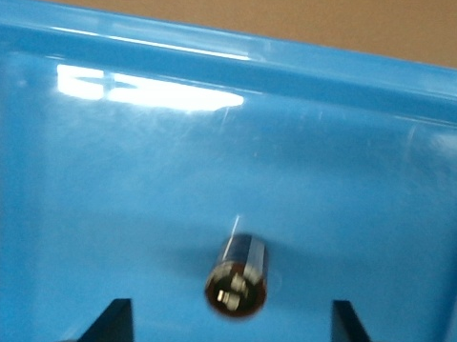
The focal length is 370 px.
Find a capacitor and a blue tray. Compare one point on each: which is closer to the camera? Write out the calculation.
Capacitor: at (236, 287), depth: about 17.1 cm
Blue tray: at (114, 141), depth: about 21.2 cm
Compare the depths: 17.1 < 21.2
Closer: capacitor
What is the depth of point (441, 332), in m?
0.224
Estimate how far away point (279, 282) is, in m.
0.223
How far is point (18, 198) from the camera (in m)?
0.221
